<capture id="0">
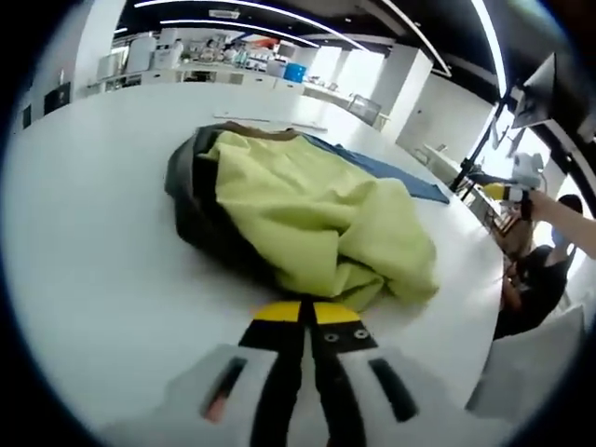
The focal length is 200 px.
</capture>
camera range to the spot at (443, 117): 328.0 cm
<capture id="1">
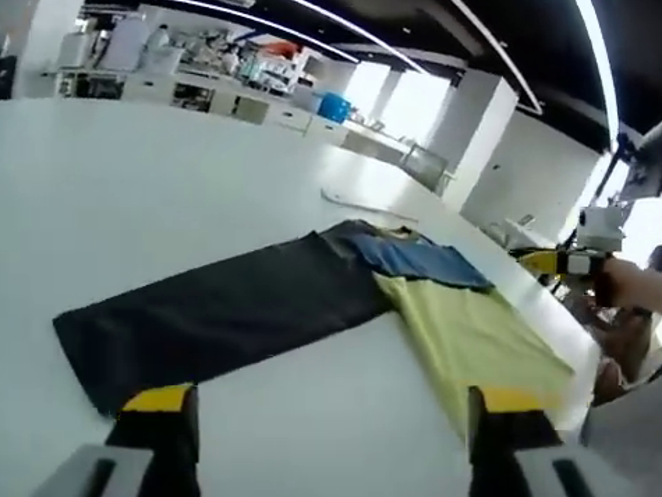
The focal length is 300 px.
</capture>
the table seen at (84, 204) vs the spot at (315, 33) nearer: The table seen at (84, 204)
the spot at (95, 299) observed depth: 17.3 cm
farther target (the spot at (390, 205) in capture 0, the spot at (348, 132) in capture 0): The spot at (348, 132) in capture 0
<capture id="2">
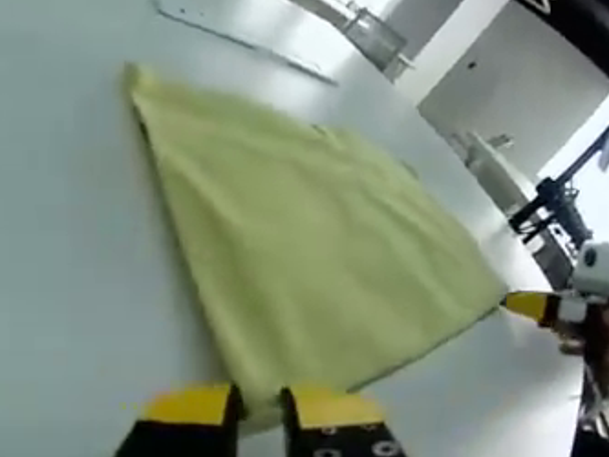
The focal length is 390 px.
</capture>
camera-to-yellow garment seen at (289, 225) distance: 21.8 cm
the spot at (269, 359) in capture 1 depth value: 20.9 cm
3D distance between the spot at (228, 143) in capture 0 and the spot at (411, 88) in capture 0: 456.0 cm
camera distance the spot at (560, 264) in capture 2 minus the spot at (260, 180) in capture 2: 155.1 cm
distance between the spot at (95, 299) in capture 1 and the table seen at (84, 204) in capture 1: 16.0 cm
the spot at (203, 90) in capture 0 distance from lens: 51.3 cm
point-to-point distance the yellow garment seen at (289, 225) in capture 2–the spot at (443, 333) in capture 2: 13.7 cm
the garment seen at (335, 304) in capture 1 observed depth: 29.5 cm
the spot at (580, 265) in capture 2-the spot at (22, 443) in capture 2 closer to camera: The spot at (22, 443) in capture 2
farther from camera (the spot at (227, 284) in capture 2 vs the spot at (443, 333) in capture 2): The spot at (443, 333) in capture 2
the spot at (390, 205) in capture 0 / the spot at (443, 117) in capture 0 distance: 504.8 cm
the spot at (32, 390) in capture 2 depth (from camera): 8.6 cm
